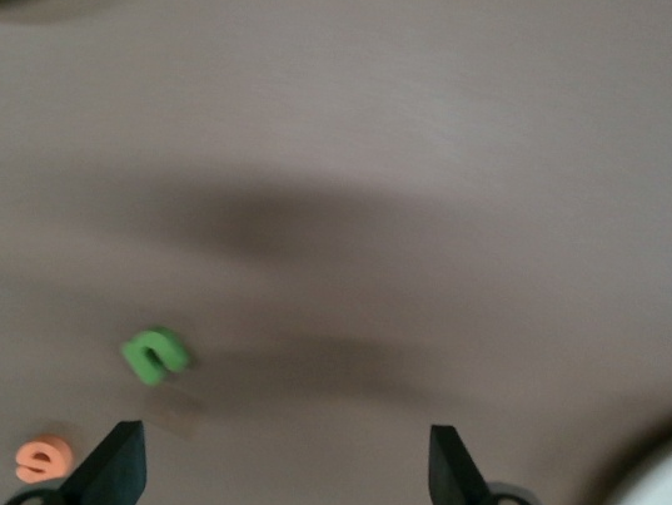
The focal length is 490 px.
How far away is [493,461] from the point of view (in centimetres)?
24.8

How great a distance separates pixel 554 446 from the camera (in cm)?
24.6

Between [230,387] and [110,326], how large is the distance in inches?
2.63

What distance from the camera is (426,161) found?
22.1 cm

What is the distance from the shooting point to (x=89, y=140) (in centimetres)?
22.0

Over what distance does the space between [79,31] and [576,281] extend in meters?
0.254

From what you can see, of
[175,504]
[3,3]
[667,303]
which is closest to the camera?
[3,3]

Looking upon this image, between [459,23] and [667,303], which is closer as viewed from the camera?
[459,23]

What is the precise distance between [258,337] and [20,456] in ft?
0.460

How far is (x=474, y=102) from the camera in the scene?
21.6 cm

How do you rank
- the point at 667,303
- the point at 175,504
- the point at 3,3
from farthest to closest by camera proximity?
the point at 175,504 > the point at 667,303 > the point at 3,3

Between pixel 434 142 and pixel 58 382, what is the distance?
221 millimetres

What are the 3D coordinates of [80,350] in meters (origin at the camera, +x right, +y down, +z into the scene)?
(-0.128, 0.049, 0.238)

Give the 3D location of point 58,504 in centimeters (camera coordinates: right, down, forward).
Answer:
(-6.2, 5.6, 10.5)

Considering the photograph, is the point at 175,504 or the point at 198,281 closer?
the point at 198,281

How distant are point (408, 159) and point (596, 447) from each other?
0.572 ft

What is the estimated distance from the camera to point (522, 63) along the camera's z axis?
21.3 cm

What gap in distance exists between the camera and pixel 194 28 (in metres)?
0.211

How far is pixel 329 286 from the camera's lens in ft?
0.760

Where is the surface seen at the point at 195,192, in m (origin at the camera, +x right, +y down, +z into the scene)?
(-0.065, -0.028, 0.224)

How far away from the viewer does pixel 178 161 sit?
0.725ft

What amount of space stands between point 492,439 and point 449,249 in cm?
10.1

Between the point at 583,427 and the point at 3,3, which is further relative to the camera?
the point at 583,427
